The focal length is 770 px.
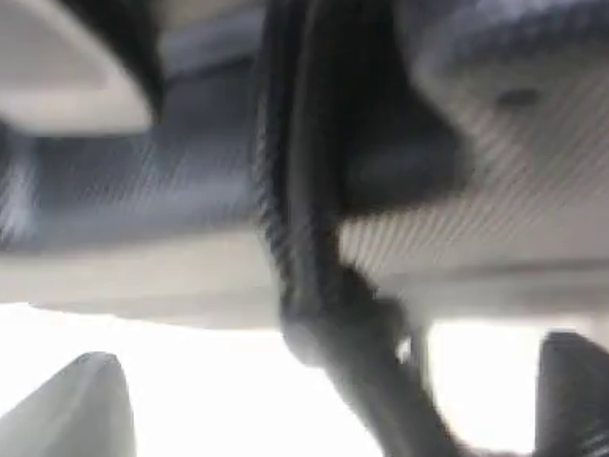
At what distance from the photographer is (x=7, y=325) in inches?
15.93

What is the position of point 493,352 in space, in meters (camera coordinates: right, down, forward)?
(0.065, 0.042, 0.265)

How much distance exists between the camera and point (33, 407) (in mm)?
92

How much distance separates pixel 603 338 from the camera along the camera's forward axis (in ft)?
0.820

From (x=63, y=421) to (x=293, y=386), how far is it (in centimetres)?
21.6

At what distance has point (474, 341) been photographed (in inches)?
10.60

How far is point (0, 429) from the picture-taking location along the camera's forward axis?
0.087 metres

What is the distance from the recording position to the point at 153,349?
348 millimetres

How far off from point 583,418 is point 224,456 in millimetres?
246

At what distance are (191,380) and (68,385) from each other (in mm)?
241

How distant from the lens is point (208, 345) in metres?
0.331

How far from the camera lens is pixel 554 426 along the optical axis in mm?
100

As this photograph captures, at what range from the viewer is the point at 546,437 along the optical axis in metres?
0.103

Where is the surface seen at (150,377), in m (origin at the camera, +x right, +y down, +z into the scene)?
(-0.068, 0.066, 0.346)

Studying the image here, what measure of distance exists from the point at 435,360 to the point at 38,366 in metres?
0.209

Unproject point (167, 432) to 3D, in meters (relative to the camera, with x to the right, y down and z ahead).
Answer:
(-0.059, 0.087, 0.336)
